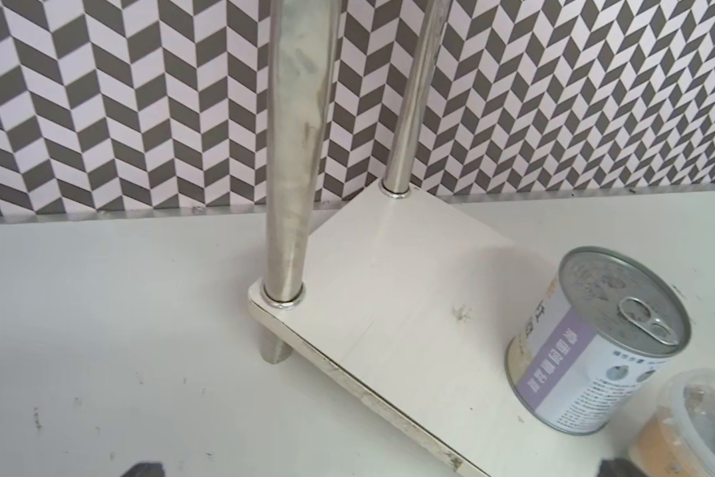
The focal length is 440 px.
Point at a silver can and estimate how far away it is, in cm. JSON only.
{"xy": [595, 343], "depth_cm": 24.7}
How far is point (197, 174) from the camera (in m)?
0.439
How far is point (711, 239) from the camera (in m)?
0.594
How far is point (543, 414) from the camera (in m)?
0.280
